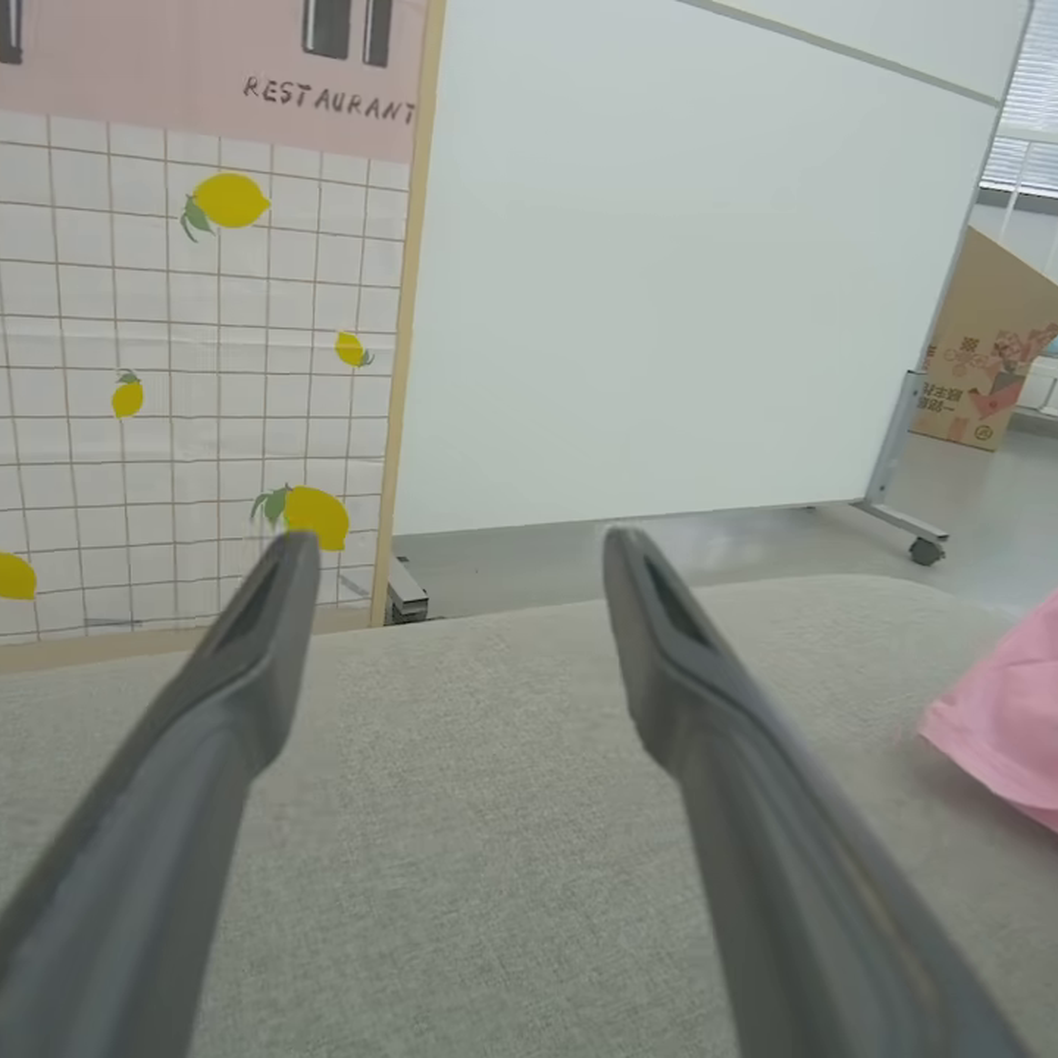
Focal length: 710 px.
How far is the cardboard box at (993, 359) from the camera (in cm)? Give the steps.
Real size ≈ 55.2 cm
Opposite edges: (965, 444), (1026, 263)
Size in pixels = sqrt((1026 - 965)^2 + (444 - 263)^2) = 191 px
Distance = focal length * real size / size in pixels = 710 * 55.2 / 191 = 205.2 cm
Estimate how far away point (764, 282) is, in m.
1.136
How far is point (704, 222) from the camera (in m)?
1.048
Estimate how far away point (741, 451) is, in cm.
127.5
